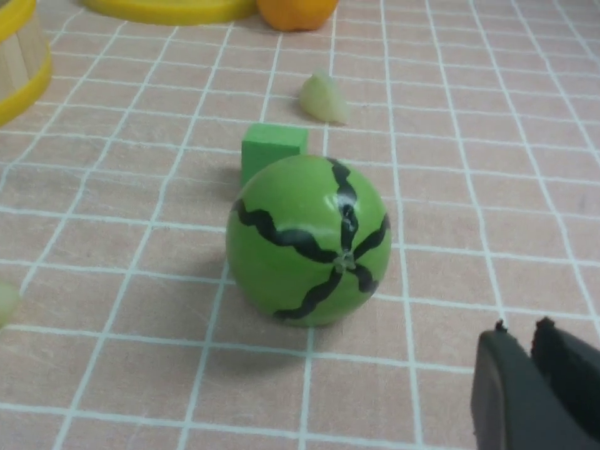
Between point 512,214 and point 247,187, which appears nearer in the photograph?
point 247,187

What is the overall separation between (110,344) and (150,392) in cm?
3.4

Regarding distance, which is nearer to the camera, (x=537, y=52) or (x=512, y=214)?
(x=512, y=214)

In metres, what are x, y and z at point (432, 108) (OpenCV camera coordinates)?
(0.105, -0.092, 0.453)

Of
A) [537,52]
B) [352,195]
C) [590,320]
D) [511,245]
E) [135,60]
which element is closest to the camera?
[352,195]

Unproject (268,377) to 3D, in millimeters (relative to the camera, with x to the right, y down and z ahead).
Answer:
(-14, 70, 257)

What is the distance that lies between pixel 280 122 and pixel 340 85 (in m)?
0.081

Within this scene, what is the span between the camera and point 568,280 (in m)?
0.316

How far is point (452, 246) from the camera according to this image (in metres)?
0.331

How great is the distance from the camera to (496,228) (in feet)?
1.134

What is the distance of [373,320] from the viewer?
28.6 centimetres

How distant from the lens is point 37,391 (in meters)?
0.245

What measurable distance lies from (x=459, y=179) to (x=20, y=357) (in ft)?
0.920

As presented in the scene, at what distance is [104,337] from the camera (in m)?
0.269

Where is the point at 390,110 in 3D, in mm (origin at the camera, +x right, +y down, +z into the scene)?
(71, -90, 447)

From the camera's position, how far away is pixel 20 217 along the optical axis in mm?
330

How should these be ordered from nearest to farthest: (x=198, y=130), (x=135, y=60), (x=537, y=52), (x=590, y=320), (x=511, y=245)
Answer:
(x=590, y=320) → (x=511, y=245) → (x=198, y=130) → (x=135, y=60) → (x=537, y=52)

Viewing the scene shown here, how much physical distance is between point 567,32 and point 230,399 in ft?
1.728

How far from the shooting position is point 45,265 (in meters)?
0.302

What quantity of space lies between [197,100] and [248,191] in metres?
0.214

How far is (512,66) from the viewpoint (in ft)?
1.694

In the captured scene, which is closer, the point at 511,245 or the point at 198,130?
the point at 511,245

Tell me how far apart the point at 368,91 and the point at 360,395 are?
0.940ft
